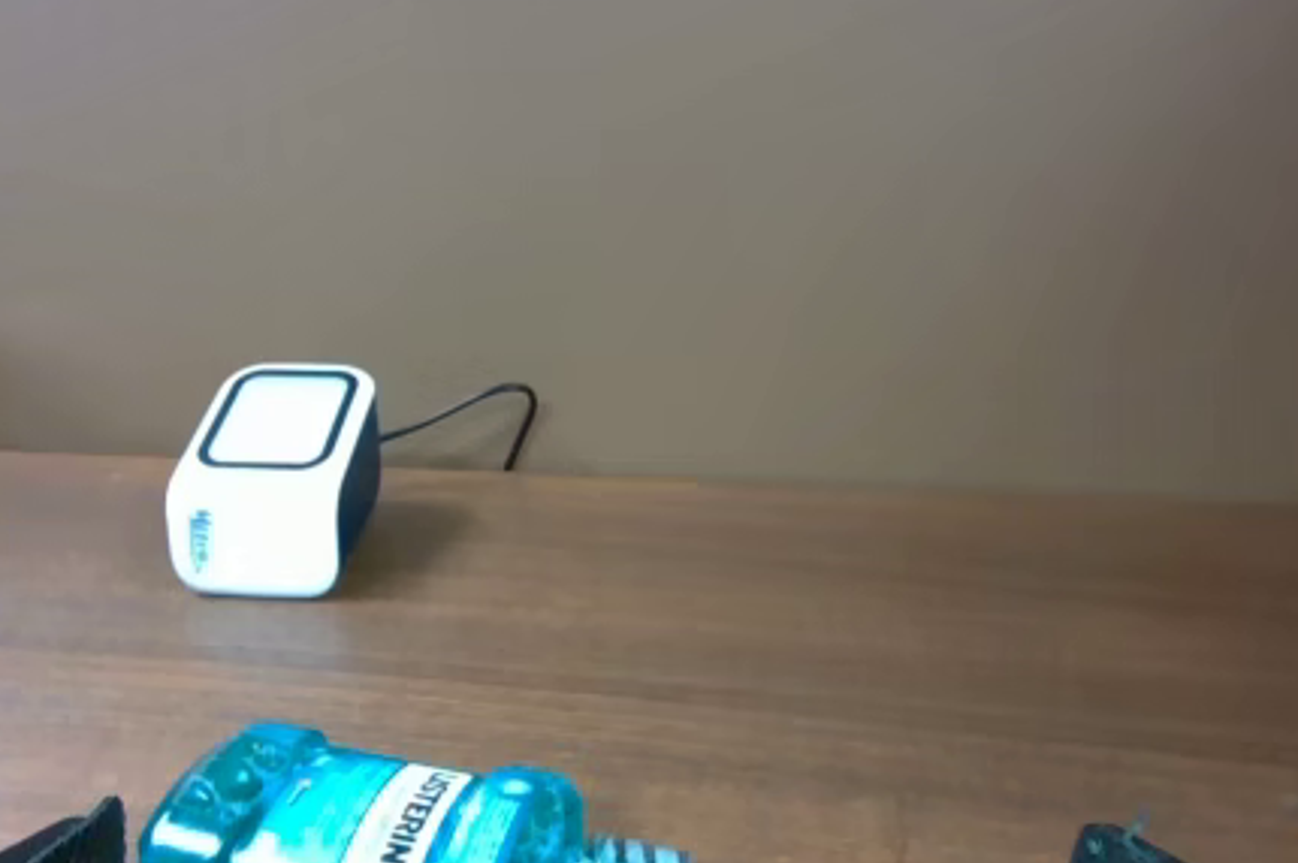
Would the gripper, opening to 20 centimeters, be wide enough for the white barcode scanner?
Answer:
Yep
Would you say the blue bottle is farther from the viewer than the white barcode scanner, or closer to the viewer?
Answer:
Closer
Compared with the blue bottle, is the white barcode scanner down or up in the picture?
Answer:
Up
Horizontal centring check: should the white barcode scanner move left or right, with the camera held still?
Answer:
Right
